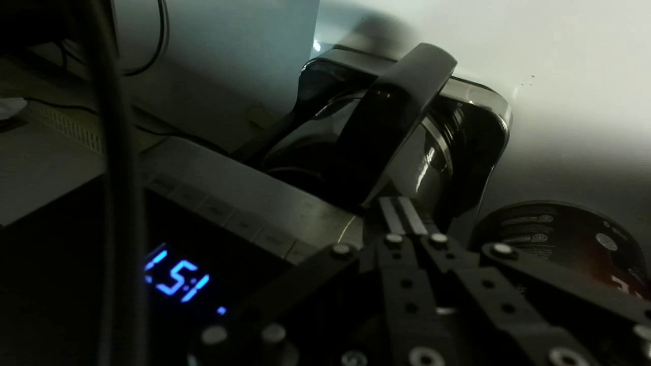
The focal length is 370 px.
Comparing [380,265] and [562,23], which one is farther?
[562,23]

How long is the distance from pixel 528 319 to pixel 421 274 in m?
0.03

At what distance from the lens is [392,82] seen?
228 mm

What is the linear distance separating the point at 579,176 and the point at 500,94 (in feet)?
0.34

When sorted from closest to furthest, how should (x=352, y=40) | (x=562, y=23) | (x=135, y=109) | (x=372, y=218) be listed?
(x=372, y=218) < (x=562, y=23) < (x=352, y=40) < (x=135, y=109)

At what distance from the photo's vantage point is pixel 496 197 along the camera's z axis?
1.281 feet

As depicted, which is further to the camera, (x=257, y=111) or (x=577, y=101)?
(x=257, y=111)

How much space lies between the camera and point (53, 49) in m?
0.84

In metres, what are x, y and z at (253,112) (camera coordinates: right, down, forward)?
(-0.133, -0.131, 0.675)

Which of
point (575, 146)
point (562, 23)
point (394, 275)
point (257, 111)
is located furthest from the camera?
point (257, 111)

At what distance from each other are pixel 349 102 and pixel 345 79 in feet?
0.14

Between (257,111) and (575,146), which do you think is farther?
(257,111)

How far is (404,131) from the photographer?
9.09 inches

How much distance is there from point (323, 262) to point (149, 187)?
0.12m

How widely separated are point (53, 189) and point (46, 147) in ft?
0.39

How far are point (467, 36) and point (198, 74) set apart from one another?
517 millimetres

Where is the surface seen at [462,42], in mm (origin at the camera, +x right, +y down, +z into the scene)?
(121, -127, 334)

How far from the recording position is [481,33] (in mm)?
323

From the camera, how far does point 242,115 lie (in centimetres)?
69.0

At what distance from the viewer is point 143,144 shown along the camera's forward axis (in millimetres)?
733

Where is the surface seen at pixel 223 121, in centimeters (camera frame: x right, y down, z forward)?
(-19.9, -12.3, 72.2)

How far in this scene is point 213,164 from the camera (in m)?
0.21

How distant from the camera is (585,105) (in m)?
0.31
